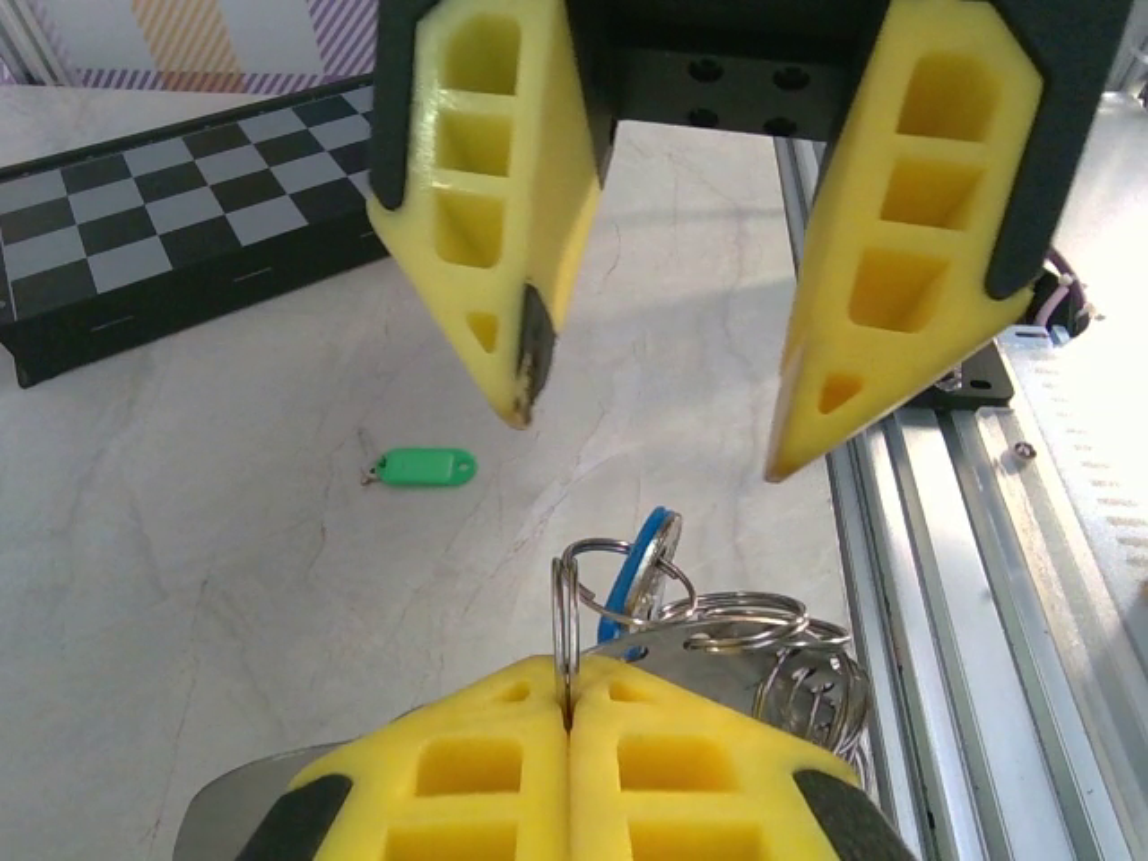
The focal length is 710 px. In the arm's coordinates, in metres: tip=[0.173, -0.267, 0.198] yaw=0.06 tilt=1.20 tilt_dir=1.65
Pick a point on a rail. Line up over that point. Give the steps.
Rail: at (949, 537)
Spot straight below the gripper: below the picture
Error right in the picture ≈ 0.169 m
Error up in the picture ≈ 0.143 m
Picture right, in the arm's axes = (cos(yaw), sin(yaw)) = (cos(0.06), sin(0.06)) = (0.998, 0.060)
Picture up, in the arm's axes = (-sin(yaw), cos(yaw)) = (-0.060, 0.998)
Move = error right × picture right + error up × picture up = 0.169 × (0.998, 0.060) + 0.143 × (-0.060, 0.998) = (0.160, 0.153) m
Goal = tip + move = (0.173, -0.267) + (0.160, 0.153) = (0.333, -0.114) m
Length of the move = √(0.160² + 0.153²) = 0.221 m
Lined up before moving (within 0.02 m)? 0.221 ≥ 0.02, so no
